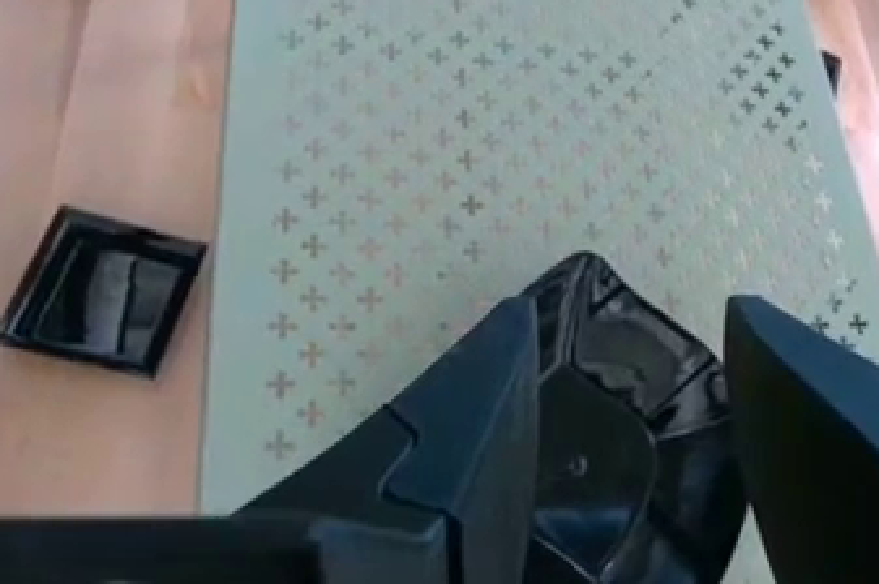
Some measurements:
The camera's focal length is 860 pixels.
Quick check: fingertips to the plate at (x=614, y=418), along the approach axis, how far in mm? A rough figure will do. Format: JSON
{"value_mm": 99}

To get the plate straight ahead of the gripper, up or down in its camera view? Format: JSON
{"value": "down"}

